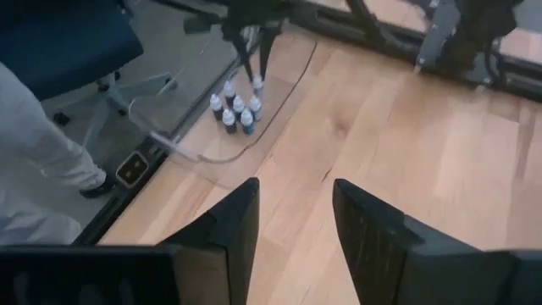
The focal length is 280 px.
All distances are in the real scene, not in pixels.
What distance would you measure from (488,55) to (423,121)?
6.55 inches

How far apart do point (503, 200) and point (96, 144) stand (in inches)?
63.18

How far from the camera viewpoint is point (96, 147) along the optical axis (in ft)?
4.598

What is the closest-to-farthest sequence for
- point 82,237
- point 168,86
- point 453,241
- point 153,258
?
point 153,258 < point 453,241 < point 82,237 < point 168,86

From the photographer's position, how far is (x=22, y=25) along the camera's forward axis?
3.616ft

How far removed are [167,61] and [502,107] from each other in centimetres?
171.8

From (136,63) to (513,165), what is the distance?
6.188 ft

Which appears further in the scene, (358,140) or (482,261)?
(358,140)

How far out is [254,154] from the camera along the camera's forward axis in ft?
1.405

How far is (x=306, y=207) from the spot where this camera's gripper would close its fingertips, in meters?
0.281

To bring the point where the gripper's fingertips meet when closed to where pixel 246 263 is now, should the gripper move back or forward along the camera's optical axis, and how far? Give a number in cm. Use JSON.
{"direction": "back", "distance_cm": 2.7}

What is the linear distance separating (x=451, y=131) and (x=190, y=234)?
1.588 ft

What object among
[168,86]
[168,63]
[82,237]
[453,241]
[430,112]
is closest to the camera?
[453,241]

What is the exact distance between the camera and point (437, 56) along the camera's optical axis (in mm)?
487

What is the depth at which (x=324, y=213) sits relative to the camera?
14.78 inches

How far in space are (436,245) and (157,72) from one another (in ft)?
6.067

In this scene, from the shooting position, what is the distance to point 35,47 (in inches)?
41.00

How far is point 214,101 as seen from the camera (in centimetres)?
43.3

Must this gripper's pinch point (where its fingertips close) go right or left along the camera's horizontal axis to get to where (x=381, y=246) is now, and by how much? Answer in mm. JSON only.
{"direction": "right", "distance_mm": 19}

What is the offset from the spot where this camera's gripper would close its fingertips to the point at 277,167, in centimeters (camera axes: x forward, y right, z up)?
(30.6, 0.0, -0.6)

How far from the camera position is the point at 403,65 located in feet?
1.688

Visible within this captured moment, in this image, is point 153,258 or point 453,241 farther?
point 453,241

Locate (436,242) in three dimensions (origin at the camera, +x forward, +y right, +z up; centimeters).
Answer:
(6.1, 3.7, -2.1)

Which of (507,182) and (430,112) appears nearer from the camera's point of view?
(507,182)

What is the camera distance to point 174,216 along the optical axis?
38.2 centimetres

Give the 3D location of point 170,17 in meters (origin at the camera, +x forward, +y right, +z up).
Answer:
(1.982, -0.724, 0.969)

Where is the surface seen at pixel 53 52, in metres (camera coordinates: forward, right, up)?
(1.032, -0.822, 0.375)
